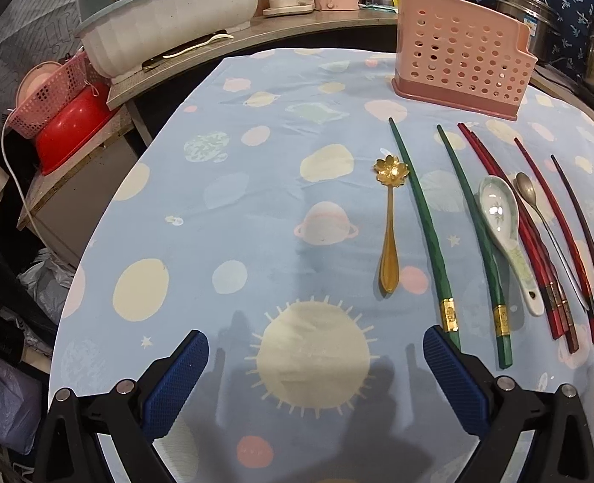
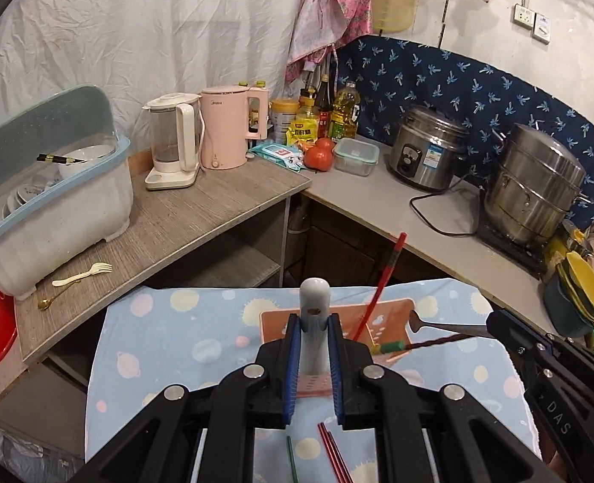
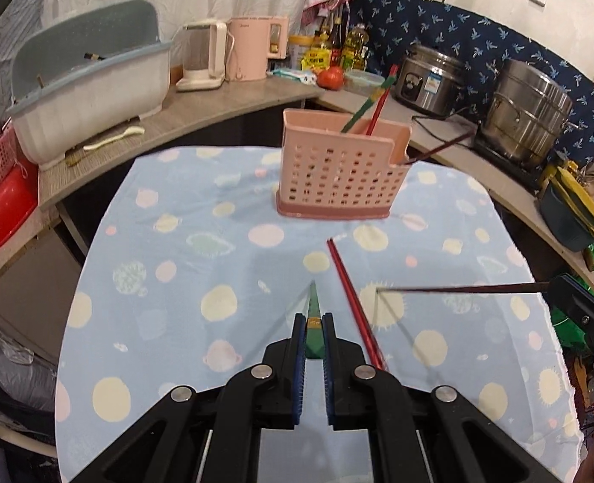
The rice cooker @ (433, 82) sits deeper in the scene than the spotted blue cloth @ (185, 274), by 39.9 cm.
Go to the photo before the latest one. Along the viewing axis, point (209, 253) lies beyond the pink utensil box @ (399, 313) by 61.6 cm.
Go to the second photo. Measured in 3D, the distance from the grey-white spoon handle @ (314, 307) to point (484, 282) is 60.0 cm.
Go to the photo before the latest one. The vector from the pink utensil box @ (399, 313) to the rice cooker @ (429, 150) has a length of 61.8 cm.
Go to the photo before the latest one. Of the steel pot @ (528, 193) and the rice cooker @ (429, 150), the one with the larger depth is the rice cooker.
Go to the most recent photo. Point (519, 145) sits 54.4 cm from the camera.
